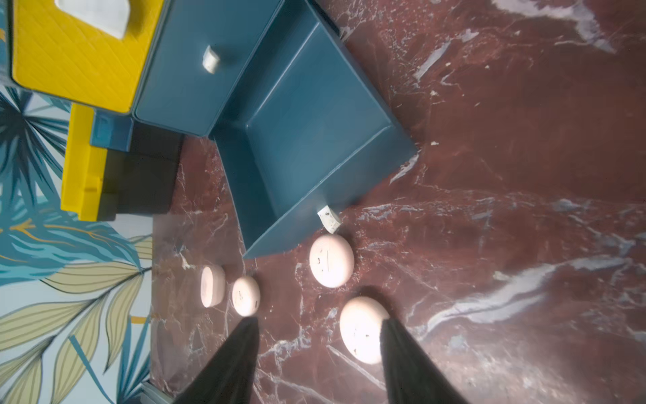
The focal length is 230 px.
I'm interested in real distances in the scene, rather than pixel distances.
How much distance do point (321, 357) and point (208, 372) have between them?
21.1 centimetres

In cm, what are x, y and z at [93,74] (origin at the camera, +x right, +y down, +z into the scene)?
(-18.6, -9.6, 18.8)

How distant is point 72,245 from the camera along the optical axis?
0.56 m

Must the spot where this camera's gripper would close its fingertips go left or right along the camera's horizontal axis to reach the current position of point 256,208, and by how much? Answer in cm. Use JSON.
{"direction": "left", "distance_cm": 7.7}

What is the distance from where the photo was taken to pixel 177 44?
19.8 centimetres

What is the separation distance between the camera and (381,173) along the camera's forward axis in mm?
198

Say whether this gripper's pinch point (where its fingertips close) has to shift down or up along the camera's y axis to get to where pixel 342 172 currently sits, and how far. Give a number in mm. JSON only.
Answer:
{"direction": "up", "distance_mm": 69}

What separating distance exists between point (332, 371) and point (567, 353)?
0.18m

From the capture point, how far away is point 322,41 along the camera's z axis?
0.27 meters

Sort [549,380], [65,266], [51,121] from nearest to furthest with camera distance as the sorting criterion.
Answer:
[549,380], [65,266], [51,121]

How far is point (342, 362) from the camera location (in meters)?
0.23

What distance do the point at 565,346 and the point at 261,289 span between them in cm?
28.8

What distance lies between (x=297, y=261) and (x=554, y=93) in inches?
10.03

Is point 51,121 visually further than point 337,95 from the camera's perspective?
Yes

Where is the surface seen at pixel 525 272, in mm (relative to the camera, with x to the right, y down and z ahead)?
(135, 45, 147)

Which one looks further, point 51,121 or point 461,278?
point 51,121

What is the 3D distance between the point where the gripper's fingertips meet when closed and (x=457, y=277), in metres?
0.13

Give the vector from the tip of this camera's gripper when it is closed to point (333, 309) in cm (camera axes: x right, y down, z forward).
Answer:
(1.7, 5.7, 14.1)

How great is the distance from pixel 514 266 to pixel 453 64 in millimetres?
148

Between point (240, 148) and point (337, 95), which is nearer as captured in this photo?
point (337, 95)

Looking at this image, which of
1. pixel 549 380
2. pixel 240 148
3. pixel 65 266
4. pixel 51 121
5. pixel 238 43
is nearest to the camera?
pixel 549 380

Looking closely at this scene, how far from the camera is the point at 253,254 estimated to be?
237mm

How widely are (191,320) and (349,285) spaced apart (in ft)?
1.26

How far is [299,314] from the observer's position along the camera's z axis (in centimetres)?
26.4

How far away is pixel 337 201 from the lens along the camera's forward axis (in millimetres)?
210

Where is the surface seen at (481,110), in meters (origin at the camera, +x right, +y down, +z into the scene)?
(0.122, -0.061, 0.168)

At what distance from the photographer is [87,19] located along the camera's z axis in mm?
153
